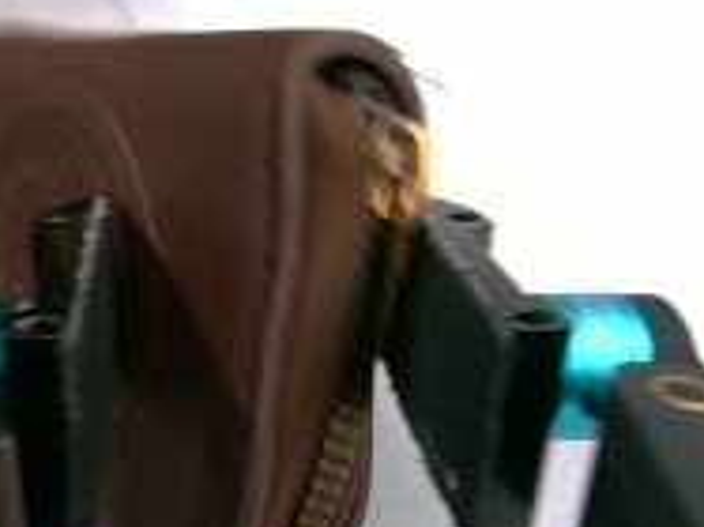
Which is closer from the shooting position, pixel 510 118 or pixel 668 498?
pixel 668 498

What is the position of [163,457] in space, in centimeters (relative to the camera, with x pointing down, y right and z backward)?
(2.3, -2.3, -9.5)

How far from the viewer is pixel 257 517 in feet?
0.296

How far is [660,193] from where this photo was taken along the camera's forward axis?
167mm

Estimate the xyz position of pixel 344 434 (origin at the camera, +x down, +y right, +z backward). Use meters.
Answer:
(0.020, -0.001, -0.097)

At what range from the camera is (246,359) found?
8.9 cm

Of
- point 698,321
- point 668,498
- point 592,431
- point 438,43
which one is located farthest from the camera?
point 438,43

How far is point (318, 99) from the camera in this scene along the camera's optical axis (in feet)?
0.313

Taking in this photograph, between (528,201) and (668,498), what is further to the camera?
(528,201)

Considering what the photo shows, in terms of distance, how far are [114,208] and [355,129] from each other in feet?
0.101

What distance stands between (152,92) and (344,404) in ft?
0.150

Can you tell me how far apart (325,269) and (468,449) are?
0.081 ft

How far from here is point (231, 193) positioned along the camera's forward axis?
0.093 metres

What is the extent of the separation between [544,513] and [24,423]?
8.7 centimetres

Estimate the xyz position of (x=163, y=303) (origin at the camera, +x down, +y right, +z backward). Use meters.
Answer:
(0.005, -0.023, -0.096)

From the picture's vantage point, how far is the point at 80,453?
7.8 centimetres

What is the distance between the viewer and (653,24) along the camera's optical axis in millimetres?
198

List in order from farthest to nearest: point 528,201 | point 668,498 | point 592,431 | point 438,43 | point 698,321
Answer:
point 438,43 → point 528,201 → point 698,321 → point 592,431 → point 668,498

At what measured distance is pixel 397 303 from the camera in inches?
4.16

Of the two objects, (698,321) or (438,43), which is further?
(438,43)

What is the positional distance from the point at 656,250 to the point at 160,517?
0.345 feet

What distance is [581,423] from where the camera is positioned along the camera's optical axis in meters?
0.089
